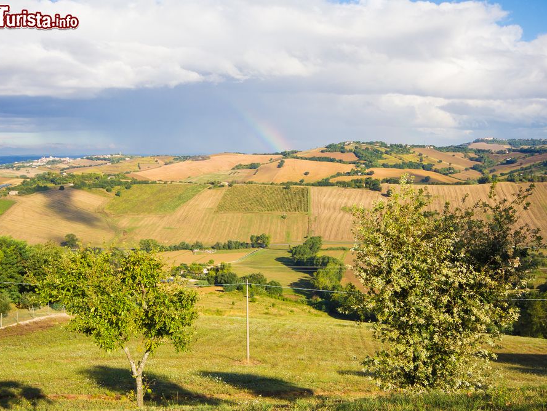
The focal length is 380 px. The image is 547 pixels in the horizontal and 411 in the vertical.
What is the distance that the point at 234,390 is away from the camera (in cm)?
2508

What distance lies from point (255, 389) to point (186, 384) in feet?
15.9

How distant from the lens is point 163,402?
22364 mm

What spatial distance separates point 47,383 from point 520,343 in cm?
5102

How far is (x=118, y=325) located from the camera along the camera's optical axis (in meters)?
18.5

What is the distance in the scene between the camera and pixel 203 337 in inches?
1788

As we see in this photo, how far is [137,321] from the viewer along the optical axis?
1911 cm

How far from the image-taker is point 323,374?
101ft

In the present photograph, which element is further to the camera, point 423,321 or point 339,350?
point 339,350

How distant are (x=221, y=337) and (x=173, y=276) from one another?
27923 mm

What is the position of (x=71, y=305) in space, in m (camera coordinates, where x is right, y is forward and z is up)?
(-9.85, 18.39, -4.89)

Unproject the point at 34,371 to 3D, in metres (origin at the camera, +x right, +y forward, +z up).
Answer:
(-17.77, 27.89, -12.29)

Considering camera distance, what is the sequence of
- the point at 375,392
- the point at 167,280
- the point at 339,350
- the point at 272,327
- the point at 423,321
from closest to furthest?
the point at 423,321, the point at 167,280, the point at 375,392, the point at 339,350, the point at 272,327

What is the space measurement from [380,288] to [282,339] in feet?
114

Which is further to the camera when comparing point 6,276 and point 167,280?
point 6,276

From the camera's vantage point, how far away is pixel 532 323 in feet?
206

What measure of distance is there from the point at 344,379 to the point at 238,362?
1077 cm

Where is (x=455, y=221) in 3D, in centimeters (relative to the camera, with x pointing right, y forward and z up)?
(724, 1554, -64)

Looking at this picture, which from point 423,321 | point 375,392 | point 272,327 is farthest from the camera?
point 272,327

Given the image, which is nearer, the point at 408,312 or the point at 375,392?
the point at 408,312

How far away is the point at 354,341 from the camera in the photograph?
1841 inches

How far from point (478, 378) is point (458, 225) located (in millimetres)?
5671

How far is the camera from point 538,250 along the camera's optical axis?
14.8 meters
